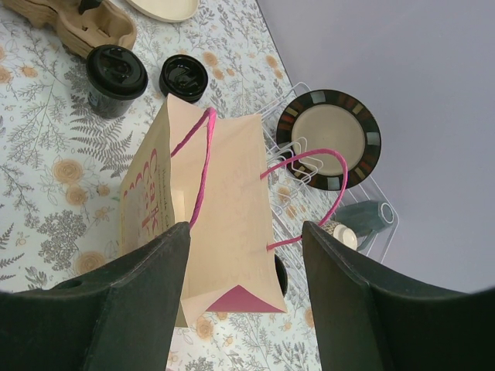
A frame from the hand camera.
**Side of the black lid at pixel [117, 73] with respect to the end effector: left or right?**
Confirmed: left.

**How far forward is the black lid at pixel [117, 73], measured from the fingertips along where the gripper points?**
About 0.331 m.

